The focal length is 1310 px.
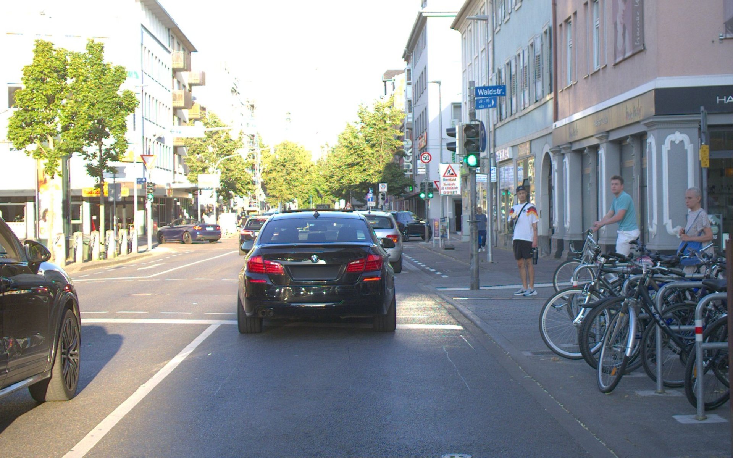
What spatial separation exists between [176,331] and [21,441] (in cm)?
765

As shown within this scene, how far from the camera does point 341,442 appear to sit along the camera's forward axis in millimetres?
8479

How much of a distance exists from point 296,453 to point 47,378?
7.51 ft

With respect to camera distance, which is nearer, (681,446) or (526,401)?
(681,446)

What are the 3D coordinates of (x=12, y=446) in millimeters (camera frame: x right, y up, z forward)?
(-2289, -1433, 8505)

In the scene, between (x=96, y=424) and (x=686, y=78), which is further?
(x=686, y=78)

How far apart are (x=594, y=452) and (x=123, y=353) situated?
23.4ft

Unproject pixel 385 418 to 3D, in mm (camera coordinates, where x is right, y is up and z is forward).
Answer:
(152, -1403, 9508)

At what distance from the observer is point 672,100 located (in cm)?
2591

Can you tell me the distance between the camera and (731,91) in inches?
1004

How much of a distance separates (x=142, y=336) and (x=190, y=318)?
7.46ft

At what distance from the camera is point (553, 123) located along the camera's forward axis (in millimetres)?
41406

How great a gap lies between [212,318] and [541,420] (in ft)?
29.9

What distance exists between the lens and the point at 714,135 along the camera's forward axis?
85.2ft

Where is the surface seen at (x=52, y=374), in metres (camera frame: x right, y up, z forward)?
(-2.28, -1.09, 9.56)

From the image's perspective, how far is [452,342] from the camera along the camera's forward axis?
1446 cm

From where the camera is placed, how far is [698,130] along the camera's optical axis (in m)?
25.8

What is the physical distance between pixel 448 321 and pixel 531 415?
7.60 metres

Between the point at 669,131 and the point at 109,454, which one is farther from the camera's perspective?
the point at 669,131

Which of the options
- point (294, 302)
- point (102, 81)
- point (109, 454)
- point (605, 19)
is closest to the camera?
point (109, 454)

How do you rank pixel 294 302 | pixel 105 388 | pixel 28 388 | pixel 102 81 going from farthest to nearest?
1. pixel 102 81
2. pixel 294 302
3. pixel 105 388
4. pixel 28 388

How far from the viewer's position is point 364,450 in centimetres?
828

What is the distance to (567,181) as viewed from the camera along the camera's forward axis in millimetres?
37866
